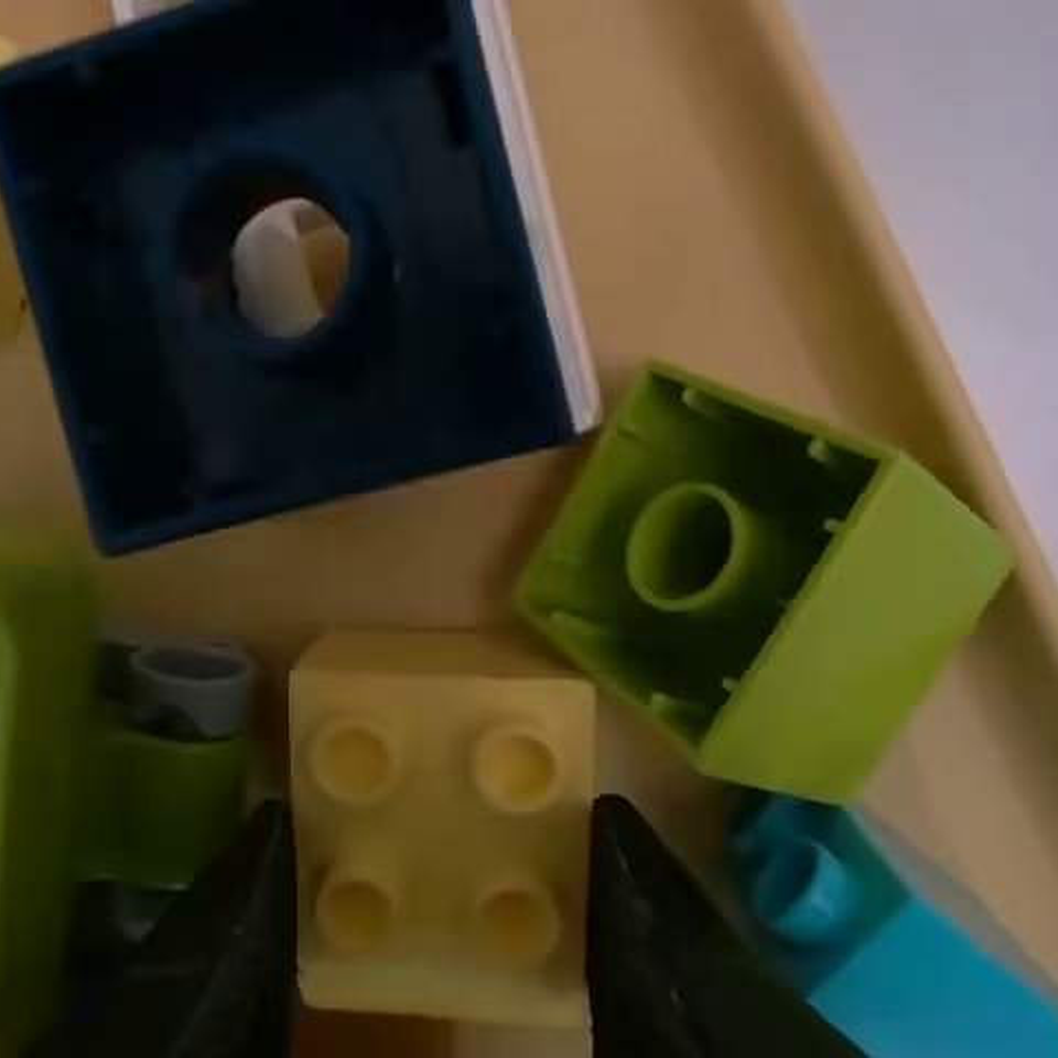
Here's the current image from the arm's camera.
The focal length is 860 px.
Tell me how wide the lime green block at 871,640 is. No need to be exact. Answer in a sentence. Answer: Measured across, the lime green block at 871,640 comes to 4 cm.
Camera distance of the dark blue block at 111,333? No need to be exact. Answer in a sentence. Answer: The camera sees the dark blue block at 111,333 at a depth of 7 cm.
From the camera, how far is the turquoise block at 937,946? No need to be exact. Answer in a sentence. Answer: The picture puts the turquoise block at 937,946 at a depth of 8 cm.
